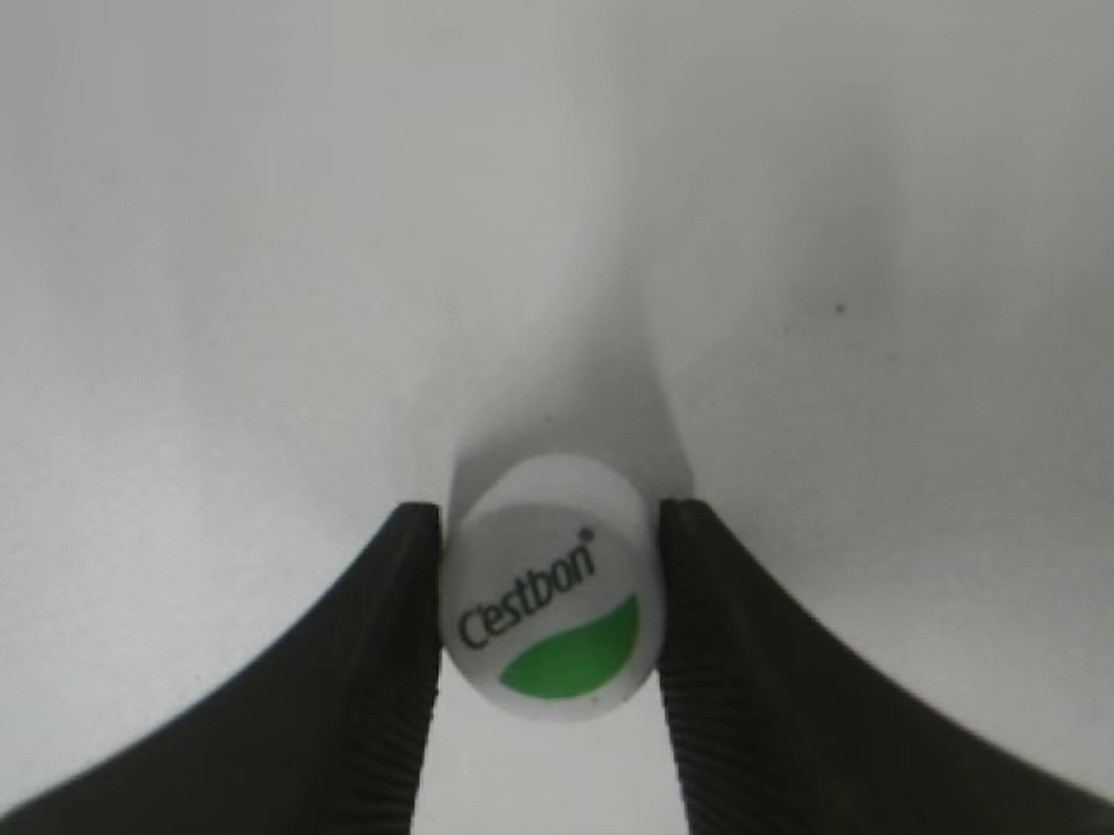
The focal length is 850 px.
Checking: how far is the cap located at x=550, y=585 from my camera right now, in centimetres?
The depth is 10.8 centimetres.
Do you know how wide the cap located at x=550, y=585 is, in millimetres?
I'd put it at 28 millimetres.
